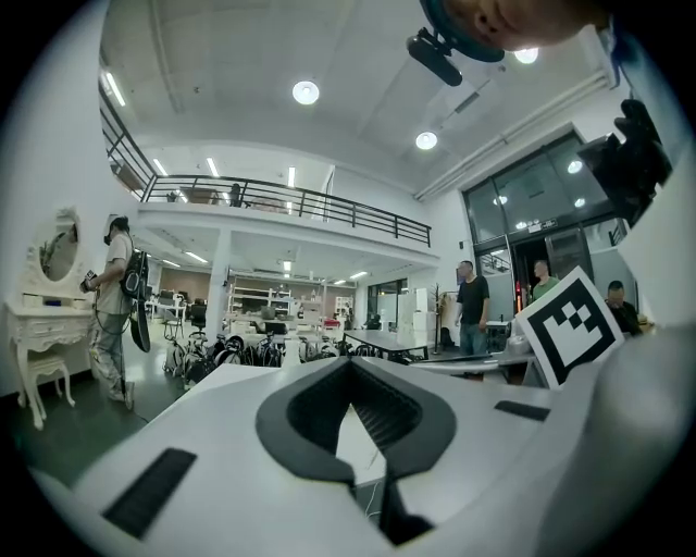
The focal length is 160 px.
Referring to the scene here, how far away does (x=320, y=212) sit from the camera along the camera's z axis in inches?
150.74

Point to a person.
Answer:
(114, 305)

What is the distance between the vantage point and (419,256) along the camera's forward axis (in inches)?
165.69

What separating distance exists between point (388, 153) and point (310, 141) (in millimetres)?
2353

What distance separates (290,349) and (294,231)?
296.8 cm

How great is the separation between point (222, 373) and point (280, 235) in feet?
9.372

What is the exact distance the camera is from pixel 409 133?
3451mm

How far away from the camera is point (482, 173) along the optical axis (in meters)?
3.058

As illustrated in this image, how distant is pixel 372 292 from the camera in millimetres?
6566

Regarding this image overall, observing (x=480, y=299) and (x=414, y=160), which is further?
(x=414, y=160)

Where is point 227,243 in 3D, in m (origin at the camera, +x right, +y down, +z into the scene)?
(-2.235, -0.646, 2.652)

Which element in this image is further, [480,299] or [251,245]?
[251,245]

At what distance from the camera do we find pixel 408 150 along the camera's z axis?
13.209ft

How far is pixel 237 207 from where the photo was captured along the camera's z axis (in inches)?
116.10

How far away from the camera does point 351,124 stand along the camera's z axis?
342.9 cm

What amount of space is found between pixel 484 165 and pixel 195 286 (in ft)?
35.395

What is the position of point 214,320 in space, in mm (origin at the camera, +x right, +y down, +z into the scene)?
(-2302, 747, 2357)
